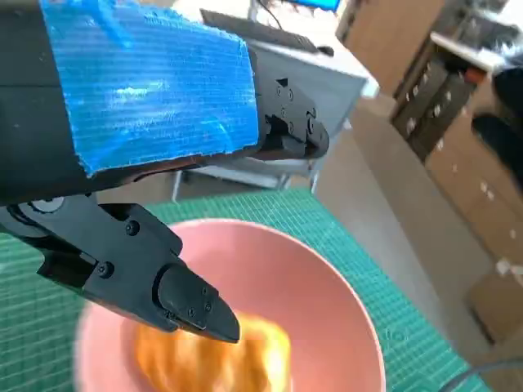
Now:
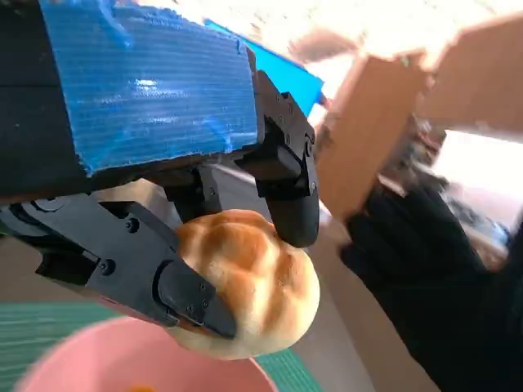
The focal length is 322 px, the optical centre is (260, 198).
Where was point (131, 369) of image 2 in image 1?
[195, 274]
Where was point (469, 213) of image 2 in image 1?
out of view
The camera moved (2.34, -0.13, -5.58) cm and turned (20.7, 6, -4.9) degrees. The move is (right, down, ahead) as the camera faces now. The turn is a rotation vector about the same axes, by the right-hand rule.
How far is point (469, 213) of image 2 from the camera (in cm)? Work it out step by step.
Match in image 1: out of view, so can't triangulate
Depth: about 267.9 cm
